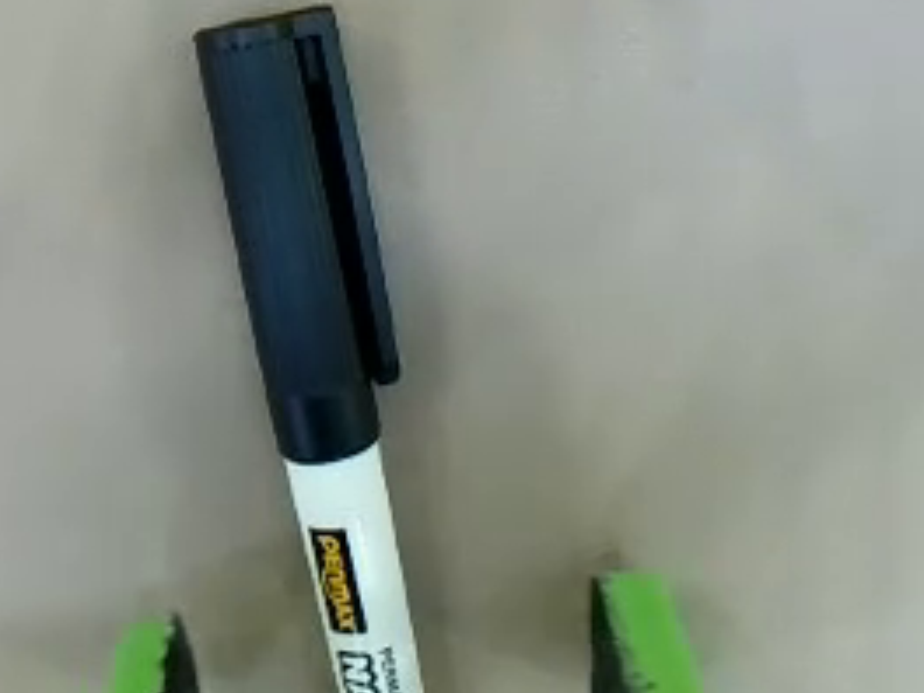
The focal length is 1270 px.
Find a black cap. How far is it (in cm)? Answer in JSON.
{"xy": [278, 92], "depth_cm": 13.5}
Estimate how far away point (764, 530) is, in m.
0.15
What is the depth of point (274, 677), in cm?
16.3
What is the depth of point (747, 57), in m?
0.14
